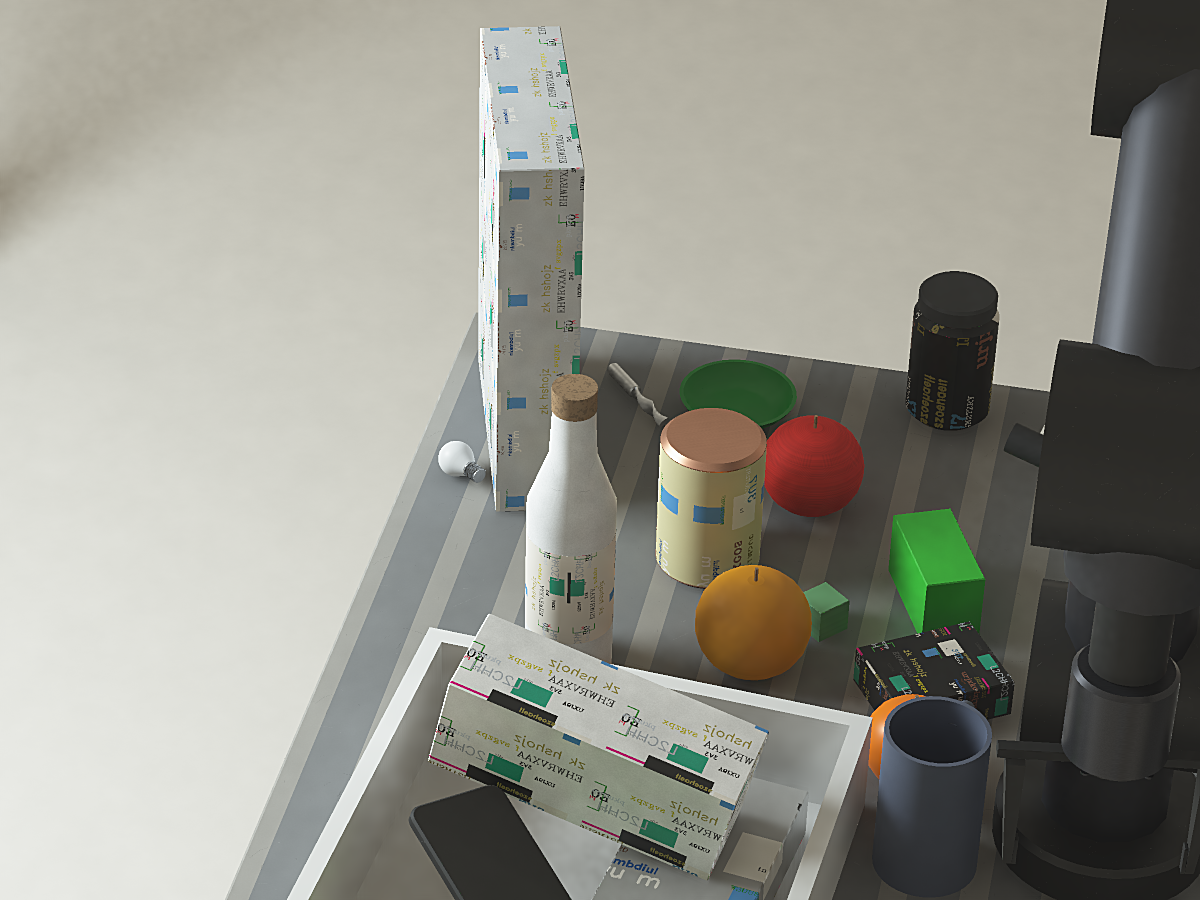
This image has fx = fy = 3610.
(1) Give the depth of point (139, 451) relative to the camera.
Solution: 373 cm.
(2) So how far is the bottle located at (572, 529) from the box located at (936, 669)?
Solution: 27 cm.
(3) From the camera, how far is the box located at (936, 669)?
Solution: 244 cm.
